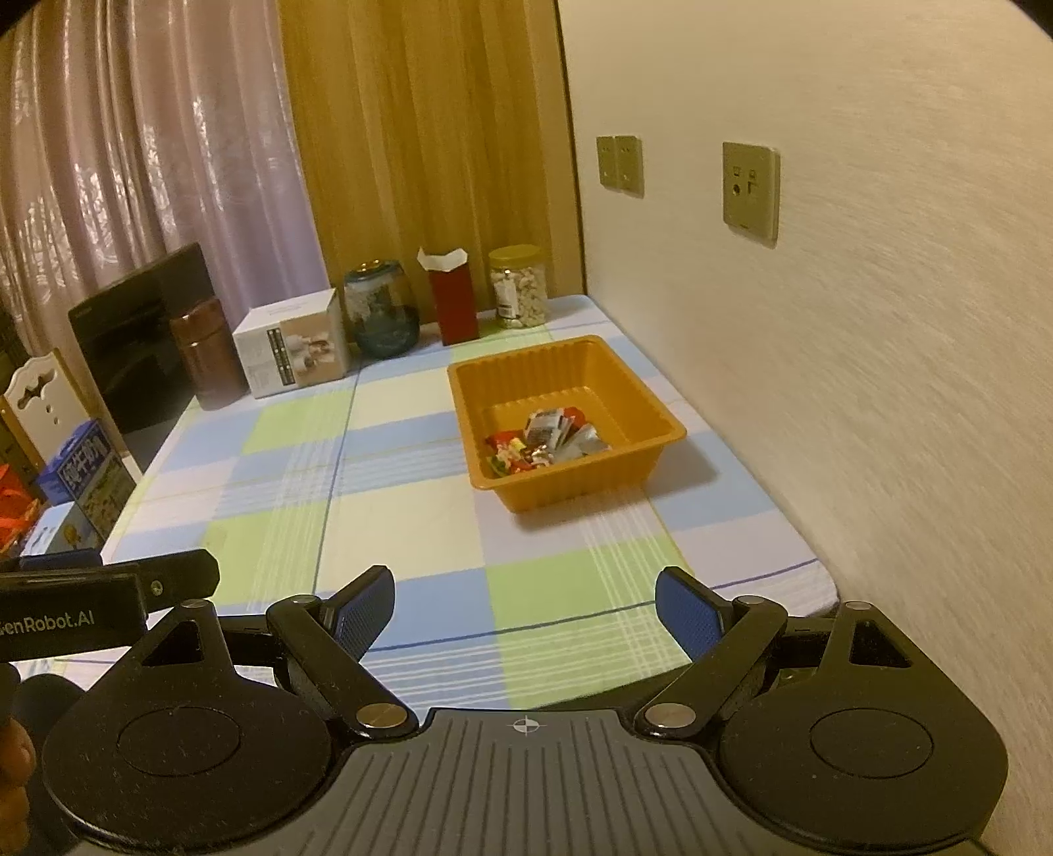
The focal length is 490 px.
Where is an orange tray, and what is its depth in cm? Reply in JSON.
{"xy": [499, 390], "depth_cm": 66.1}
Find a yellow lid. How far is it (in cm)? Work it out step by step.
Location: (513, 257)
Endpoints: (489, 259), (541, 254)
Span in the image = √((541 − 489)² + (259 − 254)²) = 52 px
Physical span ≈ 9.0 cm
Distance = focal length × physical span ÷ span in the image = 490 × 9.0 ÷ 52 = 84.8 cm
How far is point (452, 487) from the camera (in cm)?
54.0
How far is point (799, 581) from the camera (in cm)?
37.2
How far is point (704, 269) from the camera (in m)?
0.50
